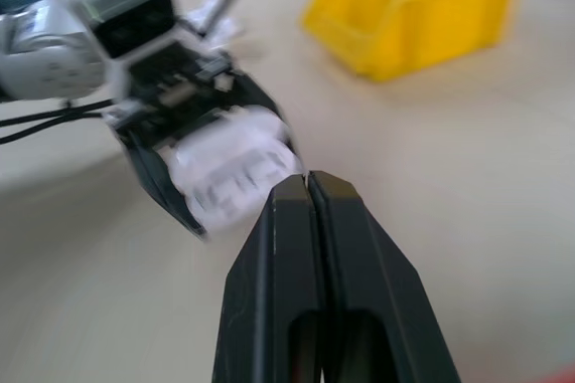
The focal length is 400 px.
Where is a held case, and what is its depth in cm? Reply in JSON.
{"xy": [234, 171], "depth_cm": 17.0}
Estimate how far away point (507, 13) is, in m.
0.364
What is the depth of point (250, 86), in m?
0.217
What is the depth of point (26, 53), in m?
0.252
